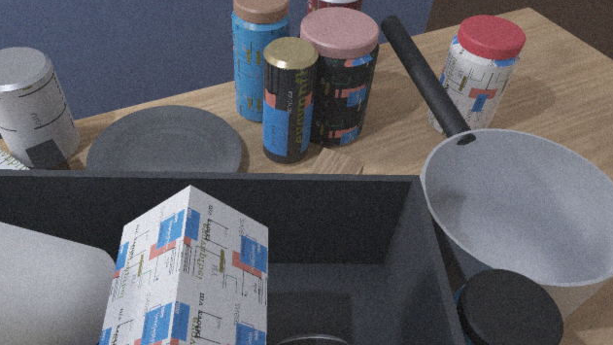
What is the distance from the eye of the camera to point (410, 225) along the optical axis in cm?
37.4

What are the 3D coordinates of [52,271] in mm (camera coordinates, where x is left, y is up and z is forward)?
(150, -59, 270)

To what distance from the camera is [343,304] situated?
424 millimetres

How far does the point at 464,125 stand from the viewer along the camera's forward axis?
46.3cm

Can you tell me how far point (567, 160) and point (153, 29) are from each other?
64.2 cm

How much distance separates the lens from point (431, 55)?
722 millimetres

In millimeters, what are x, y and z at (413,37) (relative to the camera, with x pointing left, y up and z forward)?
(-163, 205, 755)

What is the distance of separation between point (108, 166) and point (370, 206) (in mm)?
294

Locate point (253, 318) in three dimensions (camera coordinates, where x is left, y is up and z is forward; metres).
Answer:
(0.030, -0.083, 0.266)

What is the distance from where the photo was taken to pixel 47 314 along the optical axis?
0.866ft

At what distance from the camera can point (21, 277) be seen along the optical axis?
25.1cm

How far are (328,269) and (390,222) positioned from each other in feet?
0.264

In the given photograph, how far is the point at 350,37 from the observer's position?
488mm

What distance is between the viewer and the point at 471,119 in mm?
565

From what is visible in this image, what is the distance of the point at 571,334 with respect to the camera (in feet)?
1.394
